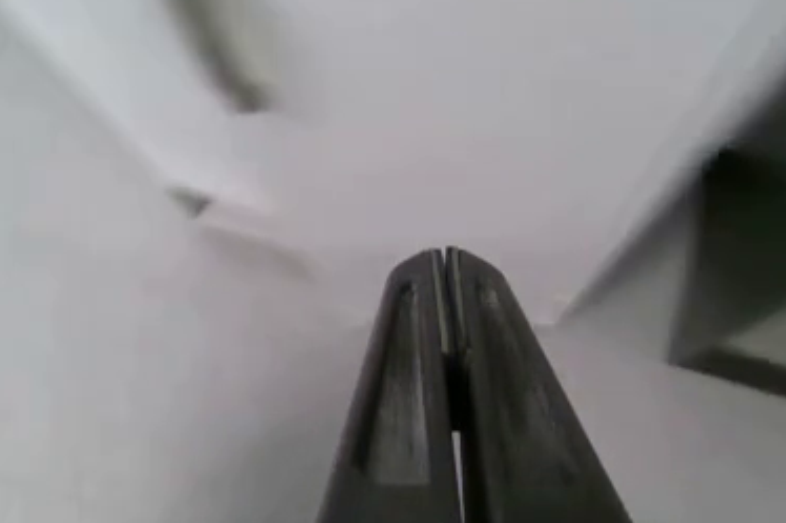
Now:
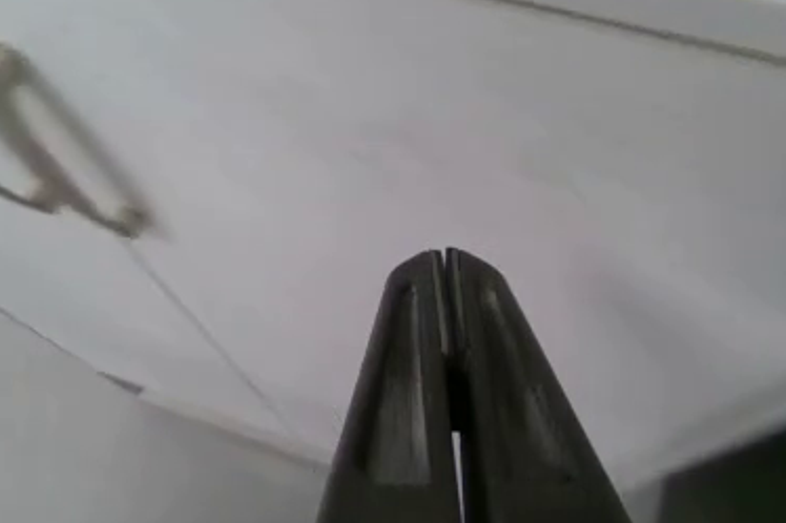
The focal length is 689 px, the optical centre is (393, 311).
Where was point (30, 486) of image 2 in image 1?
[106, 302]
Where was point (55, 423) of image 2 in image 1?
[123, 248]
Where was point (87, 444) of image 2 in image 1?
[153, 265]
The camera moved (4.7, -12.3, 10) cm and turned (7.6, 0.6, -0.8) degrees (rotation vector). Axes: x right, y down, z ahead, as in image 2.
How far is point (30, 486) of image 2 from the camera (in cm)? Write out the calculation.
In image 1: (106, 302)
Lens distortion: small
With the camera's turn undone = (106, 302) rotated by (-7.6, -0.6, 0.8) degrees = (95, 390)
Shift in y = 390 - 486 = -96 px
Pixels from centre = 390 - 311 = 79 px
Depth = (focal length * move down - pixels from centre * move ahead) / shift = (689 * (-12.3) - 79 * 10) / (-96) = (-8474.7 - 790) / (-96) = -9264.7 / (-96) = 96.5 cm
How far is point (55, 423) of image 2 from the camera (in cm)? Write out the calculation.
In image 1: (123, 248)
Lens distortion: small
With the camera's turn undone = (123, 248) rotated by (-7.6, -0.6, 0.8) degrees = (116, 336)
Shift in y = 336 - 423 = -87 px
Pixels from centre = 336 - 311 = 25 px
Depth = (focal length * move down - pixels from centre * move ahead) / shift = (689 * (-12.3) - 25 * 10) / (-87) = (-8474.7 - 250) / (-87) = -8724.7 / (-87) = 100.3 cm
